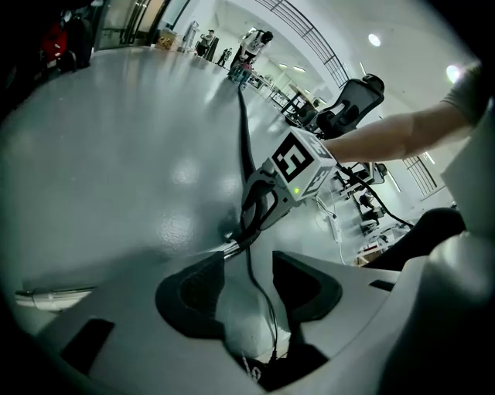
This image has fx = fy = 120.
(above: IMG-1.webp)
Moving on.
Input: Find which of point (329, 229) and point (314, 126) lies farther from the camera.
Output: point (314, 126)
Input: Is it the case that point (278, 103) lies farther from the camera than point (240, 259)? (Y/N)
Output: Y
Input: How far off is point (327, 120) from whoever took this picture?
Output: 95.7 centimeters
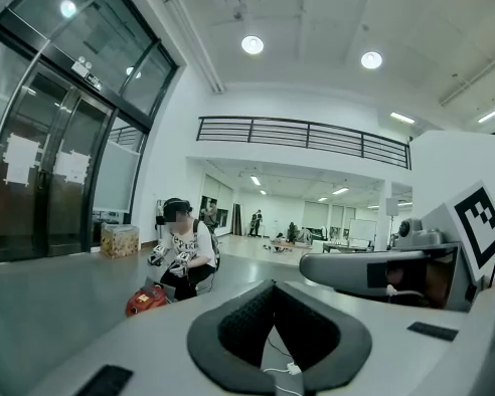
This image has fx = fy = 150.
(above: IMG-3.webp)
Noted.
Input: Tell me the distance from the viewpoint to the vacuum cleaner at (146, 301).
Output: 80.2 centimeters
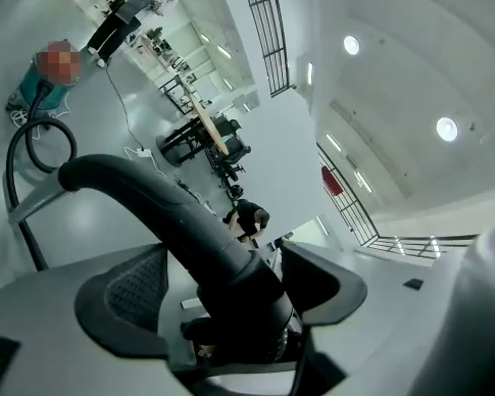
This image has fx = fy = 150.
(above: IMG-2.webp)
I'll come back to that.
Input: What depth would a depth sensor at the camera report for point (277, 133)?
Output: 453.0 centimeters
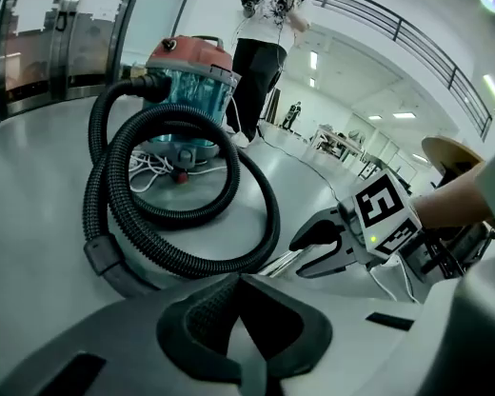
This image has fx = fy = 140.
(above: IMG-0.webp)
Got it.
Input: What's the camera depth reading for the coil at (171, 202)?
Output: 36.3 centimeters
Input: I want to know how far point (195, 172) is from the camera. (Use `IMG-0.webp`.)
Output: 49.5 centimeters
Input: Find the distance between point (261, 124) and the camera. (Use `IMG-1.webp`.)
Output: 102.4 centimeters
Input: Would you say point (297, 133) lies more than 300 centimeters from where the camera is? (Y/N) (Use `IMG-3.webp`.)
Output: Y
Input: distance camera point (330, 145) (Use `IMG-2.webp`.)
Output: 842.3 centimeters
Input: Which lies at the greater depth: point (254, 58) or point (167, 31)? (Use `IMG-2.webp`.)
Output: point (167, 31)
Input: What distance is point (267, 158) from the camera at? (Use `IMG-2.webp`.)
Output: 447.7 centimeters
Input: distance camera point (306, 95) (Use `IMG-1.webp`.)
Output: 220.4 centimeters
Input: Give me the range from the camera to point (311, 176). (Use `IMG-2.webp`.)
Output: 427.2 centimeters
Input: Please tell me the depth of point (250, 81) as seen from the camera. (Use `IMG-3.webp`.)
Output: 414.5 centimeters
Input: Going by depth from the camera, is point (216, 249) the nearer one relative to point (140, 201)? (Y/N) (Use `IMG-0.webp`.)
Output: N
